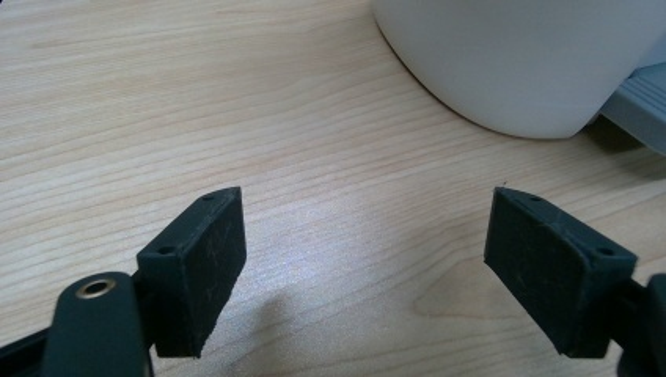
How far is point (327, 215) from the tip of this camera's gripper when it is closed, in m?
0.023

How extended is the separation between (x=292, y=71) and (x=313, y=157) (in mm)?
66

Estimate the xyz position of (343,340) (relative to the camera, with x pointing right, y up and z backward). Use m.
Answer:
(0.003, -0.047, -0.105)

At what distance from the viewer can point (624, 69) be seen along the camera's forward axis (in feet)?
0.398

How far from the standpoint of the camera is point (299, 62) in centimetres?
19.5

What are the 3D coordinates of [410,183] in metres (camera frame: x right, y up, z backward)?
(0.032, 0.003, -0.141)

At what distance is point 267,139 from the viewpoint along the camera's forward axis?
0.519 ft

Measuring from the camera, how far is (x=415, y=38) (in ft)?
0.543

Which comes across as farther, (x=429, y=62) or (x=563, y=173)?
(x=429, y=62)

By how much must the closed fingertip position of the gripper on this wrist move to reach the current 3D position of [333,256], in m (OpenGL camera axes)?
(-0.009, -0.017, -0.009)

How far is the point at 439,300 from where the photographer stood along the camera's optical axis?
0.366ft

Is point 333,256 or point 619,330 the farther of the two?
point 333,256

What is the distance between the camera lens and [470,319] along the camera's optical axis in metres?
0.108

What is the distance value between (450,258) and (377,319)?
3.4 centimetres

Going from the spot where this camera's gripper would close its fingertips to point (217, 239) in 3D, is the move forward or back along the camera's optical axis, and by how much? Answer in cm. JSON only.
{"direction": "back", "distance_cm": 3.5}

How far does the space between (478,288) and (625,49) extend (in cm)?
9.4

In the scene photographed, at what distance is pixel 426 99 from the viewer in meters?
0.171

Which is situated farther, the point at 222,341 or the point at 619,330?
the point at 222,341

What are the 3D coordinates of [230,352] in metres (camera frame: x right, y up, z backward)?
(-0.032, -0.050, -0.104)

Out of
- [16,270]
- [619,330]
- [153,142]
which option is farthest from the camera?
[153,142]

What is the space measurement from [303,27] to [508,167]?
0.151 metres

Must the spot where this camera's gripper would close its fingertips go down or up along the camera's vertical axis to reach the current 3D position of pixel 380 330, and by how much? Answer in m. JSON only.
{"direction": "down", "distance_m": 0.037}

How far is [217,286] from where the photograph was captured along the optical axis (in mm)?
79

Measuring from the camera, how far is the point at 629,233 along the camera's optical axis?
0.405 ft

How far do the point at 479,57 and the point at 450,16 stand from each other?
2.0 cm

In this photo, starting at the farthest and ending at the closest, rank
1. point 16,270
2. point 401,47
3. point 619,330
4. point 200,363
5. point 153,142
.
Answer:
point 401,47
point 153,142
point 16,270
point 200,363
point 619,330

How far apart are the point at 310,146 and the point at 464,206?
2.76 inches
